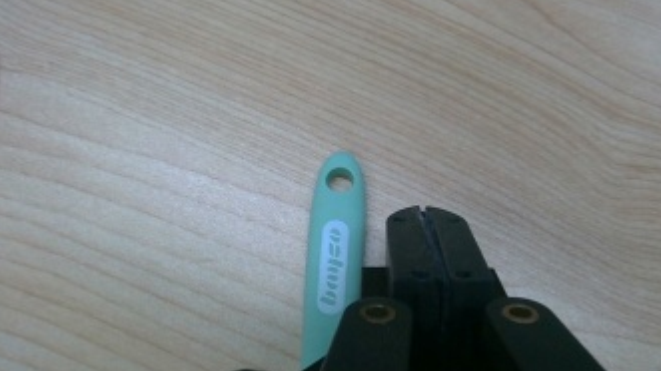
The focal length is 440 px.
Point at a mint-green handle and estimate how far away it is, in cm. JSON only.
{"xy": [332, 266], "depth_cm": 11.6}
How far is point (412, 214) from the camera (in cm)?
12.0
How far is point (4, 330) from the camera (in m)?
0.112
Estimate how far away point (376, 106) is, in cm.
13.5
